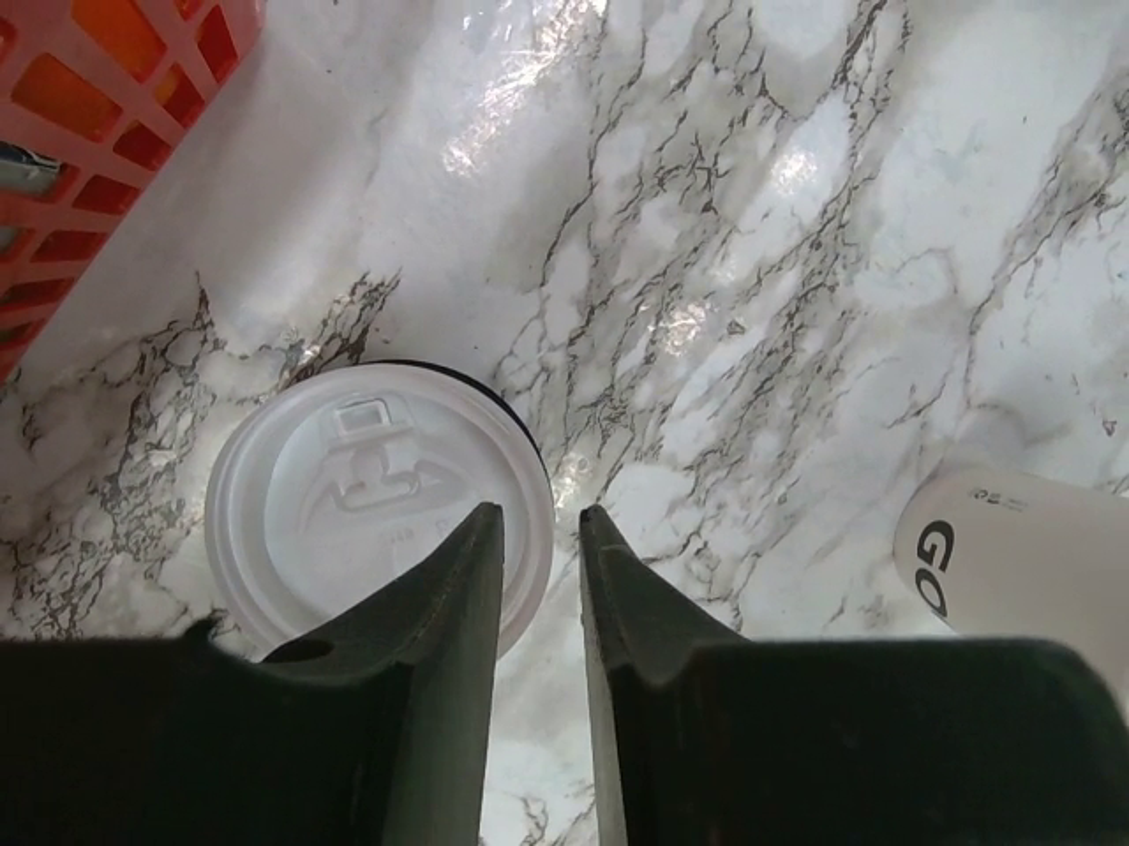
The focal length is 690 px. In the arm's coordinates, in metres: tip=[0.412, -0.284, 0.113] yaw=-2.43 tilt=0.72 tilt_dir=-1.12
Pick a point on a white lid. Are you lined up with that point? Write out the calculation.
White lid: pixel (339, 485)
Where the gripper would land, going straight down: (509, 466)
Offset right in the picture ≈ -0.048 m
Offset up in the picture ≈ -0.005 m
Picture right, in the arm's axes = (cos(yaw), sin(yaw)) = (cos(-2.43), sin(-2.43)) = (-0.757, -0.653)
Picture up, in the arm's axes = (-sin(yaw), cos(yaw)) = (0.653, -0.757)
Move = offset right × picture right + offset up × picture up = -0.048 × (-0.757, -0.653) + (-0.005) × (0.653, -0.757) = (0.033, 0.035) m
Target = tip + move = (0.412, -0.284) + (0.033, 0.035) = (0.445, -0.249) m
Distance to move = √(0.033² + 0.035²) = 0.048 m
Lined up (within 0.02 m)? 0.048 ≥ 0.02, so no
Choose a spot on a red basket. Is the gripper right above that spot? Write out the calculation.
Red basket: pixel (108, 80)
Where the gripper would land, going straight down: (509, 466)
Offset right in the picture ≈ -0.074 m
Offset up in the picture ≈ 0.085 m
Picture right, in the arm's axes = (cos(yaw), sin(yaw)) = (cos(-2.43), sin(-2.43)) = (-0.757, -0.653)
Picture up, in the arm's axes = (-sin(yaw), cos(yaw)) = (0.653, -0.757)
Move = offset right × picture right + offset up × picture up = -0.074 × (-0.757, -0.653) + 0.085 × (0.653, -0.757) = (0.112, -0.016) m
Target = tip + move = (0.412, -0.284) + (0.112, -0.016) = (0.524, -0.300) m
Distance to move = √(0.112² + (-0.016)²) = 0.113 m
Lined up (within 0.02 m)? 0.113 ≥ 0.02, so no
